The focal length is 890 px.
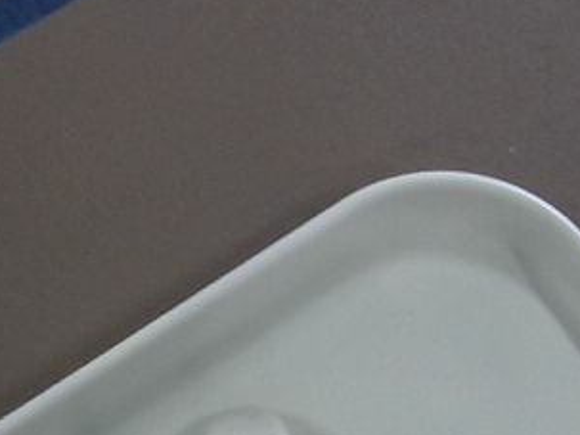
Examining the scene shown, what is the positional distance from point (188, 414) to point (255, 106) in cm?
6.6

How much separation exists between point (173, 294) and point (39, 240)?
3.0 cm

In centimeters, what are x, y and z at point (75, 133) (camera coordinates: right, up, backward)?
(-4.5, 1.8, -18.9)

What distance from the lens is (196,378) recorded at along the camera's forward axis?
17.3 cm

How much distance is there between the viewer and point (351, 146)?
7.43 inches

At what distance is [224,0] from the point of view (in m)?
0.198

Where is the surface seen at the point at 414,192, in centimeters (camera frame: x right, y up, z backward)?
(2.5, 0.5, -18.2)

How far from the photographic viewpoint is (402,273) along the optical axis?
18.0 cm

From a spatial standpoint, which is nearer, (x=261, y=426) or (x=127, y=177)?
(x=261, y=426)

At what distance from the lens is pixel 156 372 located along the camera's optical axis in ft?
0.565

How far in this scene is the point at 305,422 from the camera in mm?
171

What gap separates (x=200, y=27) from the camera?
0.642 ft

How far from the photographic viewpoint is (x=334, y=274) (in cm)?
17.9

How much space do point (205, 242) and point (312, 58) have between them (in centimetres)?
4.6

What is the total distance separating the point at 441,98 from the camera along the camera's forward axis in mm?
192

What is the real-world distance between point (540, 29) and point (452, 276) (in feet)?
0.191

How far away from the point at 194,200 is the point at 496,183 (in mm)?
62

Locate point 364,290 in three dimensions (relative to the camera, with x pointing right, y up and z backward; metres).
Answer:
(0.015, -0.015, -0.179)
